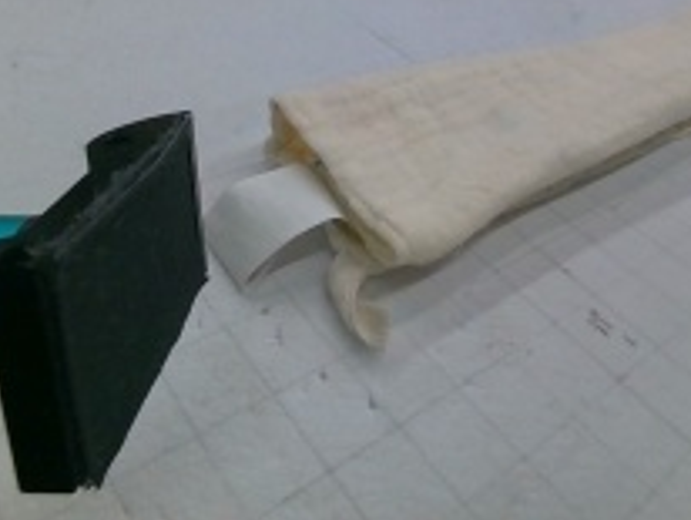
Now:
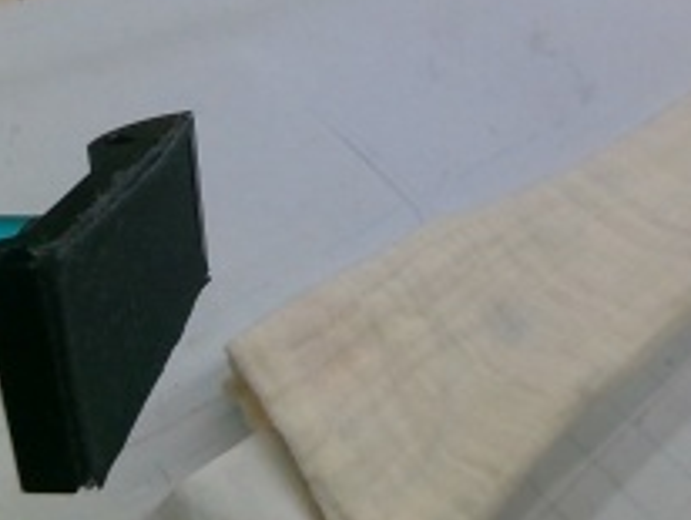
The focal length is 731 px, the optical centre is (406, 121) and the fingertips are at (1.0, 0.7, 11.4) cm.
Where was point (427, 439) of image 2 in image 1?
[433, 179]
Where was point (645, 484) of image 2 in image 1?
[617, 243]
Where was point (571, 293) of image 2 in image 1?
[556, 108]
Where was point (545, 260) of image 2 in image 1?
[534, 89]
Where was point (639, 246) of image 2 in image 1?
[614, 87]
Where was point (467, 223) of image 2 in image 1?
[470, 62]
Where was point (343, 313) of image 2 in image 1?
[365, 95]
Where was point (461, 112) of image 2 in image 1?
[467, 19]
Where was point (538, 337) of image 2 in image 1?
[526, 129]
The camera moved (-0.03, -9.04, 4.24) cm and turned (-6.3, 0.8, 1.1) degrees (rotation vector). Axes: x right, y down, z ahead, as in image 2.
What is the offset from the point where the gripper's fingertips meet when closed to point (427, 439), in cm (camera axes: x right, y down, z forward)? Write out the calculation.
In image 1: (433, 179)
Lens distortion: small
With the camera's turn undone = (433, 179) rotated by (6.3, -0.8, -1.1) degrees = (423, 98)
Shift in y = 98 − 439 = -341 px
Pixels from centre = 98 − 121 = -23 px
Depth = (focal length × move down − pixels from centre × move ahead) ÷ shift = (731 × (-9.04) − (-23) × 4.24) ÷ (-341) = (-6608.24 − (-97.52)) ÷ (-341) = -6510.72 ÷ (-341) = 19.1 cm
Right of the camera = (x − centre x) × depth ÷ focal length = (427 − 406) × 19.1 ÷ 731 = 0.5 cm
Down from the camera = (y − centre y) × depth ÷ focal length = (439 − 121) × 19.1 ÷ 731 = 8.3 cm
Offset = (right, down, depth) − fingertips = (0.5, 8.3, 19.1) − (1.0, 0.7, 11.4) = (-0.5, 7.6, 7.7) cm
Between the fingers? no
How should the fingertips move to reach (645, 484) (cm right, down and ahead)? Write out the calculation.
In image 1: (617, 243)
Lens distortion: small
With the camera's turn undone = (617, 243) rotated by (6.3, -0.8, -1.1) degrees = (605, 157)
Shift in y = 157 − 484 = -327 px
Pixels from centre = 157 − 121 = 36 px
Depth = (focal length × move down − pixels from centre × move ahead) ÷ shift = (731 × (-9.04) − 36 × 4.24) ÷ (-327) = (-6608.24 − 152.64) ÷ (-327) = -6760.88 ÷ (-327) = 20.7 cm
Right of the camera = (x − centre x) × depth ÷ focal length = (645 − 406) × 20.7 ÷ 731 = 6.8 cm
Down from the camera = (y − centre y) × depth ÷ focal length = (484 − 121) × 20.7 ÷ 731 = 10.3 cm
Offset = (right, down, depth) − fingertips = (6.8, 10.3, 20.7) − (1.0, 0.7, 11.4) = (5.8, 9.6, 9.3) cm
Between the fingers? no
